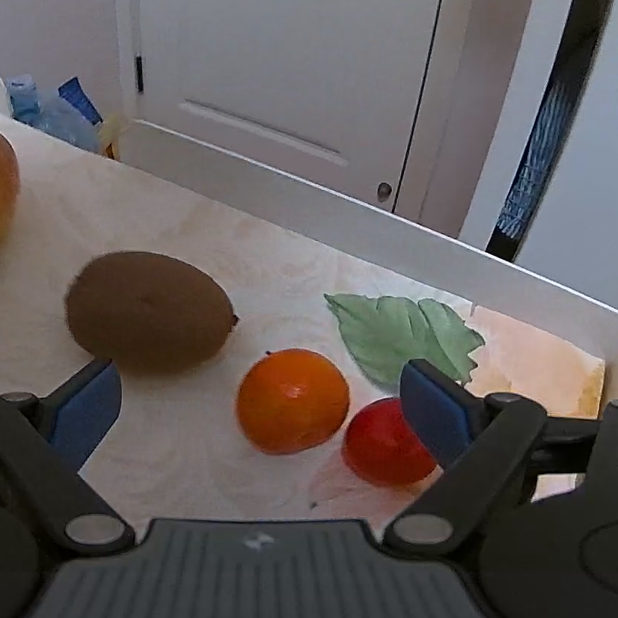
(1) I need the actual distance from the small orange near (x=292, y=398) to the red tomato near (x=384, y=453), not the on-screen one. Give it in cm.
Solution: approx. 3.7 centimetres
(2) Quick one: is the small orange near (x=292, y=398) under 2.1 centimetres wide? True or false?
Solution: false
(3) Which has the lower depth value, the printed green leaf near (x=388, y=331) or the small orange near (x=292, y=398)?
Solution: the small orange
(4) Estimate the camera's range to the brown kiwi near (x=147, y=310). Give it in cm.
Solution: approx. 19.7 centimetres
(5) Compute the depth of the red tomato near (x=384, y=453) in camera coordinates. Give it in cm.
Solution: approx. 17.3 centimetres
